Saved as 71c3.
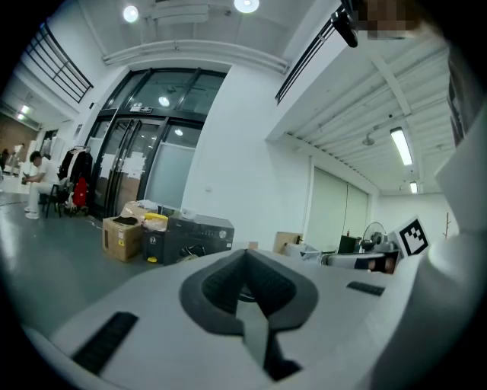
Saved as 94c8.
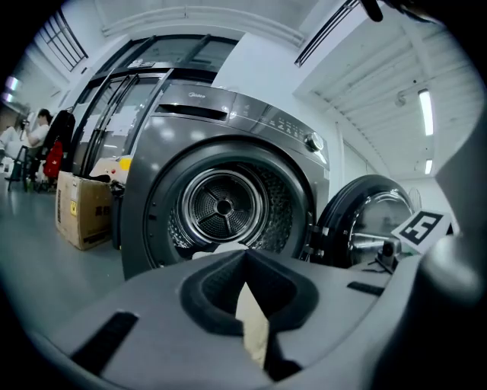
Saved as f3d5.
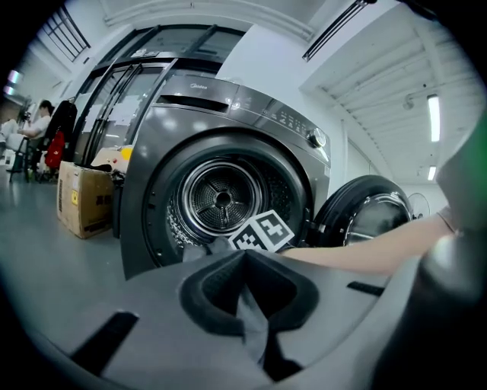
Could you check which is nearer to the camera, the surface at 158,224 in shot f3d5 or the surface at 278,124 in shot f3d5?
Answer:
That's the surface at 158,224 in shot f3d5.
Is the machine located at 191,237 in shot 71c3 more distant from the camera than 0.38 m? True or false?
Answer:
True
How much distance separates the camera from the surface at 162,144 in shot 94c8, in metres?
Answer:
Roughly 0.21 m from the viewpoint.
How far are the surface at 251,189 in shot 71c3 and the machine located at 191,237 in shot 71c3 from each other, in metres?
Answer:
Straight line: 1.30 m.
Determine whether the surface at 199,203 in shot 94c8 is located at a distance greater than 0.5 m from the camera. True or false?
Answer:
True
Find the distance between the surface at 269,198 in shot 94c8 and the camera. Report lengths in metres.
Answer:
Looks like 0.76 m.
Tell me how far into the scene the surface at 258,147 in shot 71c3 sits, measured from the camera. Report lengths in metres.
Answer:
Looks like 2.04 m.
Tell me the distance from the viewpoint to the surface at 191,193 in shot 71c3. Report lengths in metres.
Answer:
I'd say 1.73 m.
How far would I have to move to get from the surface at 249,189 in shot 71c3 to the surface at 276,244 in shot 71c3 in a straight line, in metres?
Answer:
It's about 1.14 m.
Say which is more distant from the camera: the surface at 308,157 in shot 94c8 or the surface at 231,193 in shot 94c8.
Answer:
Looks like the surface at 231,193 in shot 94c8.
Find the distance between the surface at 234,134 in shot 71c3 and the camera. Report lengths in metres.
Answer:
About 1.95 m.
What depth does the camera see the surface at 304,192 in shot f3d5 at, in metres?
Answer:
The surface at 304,192 in shot f3d5 sits about 0.33 m away.
